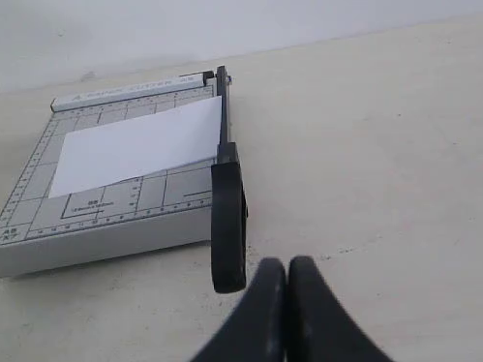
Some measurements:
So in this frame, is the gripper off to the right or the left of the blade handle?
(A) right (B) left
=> (A) right
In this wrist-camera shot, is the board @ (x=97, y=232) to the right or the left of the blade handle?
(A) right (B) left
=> (B) left
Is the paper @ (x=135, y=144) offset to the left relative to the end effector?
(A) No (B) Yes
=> (B) Yes
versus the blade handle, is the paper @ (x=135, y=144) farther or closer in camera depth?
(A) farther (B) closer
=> (A) farther
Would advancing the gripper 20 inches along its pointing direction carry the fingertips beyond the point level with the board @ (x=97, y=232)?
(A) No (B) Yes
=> (B) Yes
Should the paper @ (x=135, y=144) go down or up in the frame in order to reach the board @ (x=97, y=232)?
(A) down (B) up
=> (A) down
